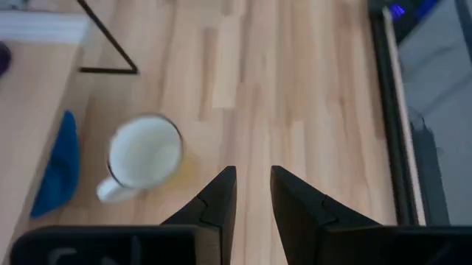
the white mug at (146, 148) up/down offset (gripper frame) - down 69 millimeters
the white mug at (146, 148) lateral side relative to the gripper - left
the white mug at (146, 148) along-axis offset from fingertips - 186 millimeters
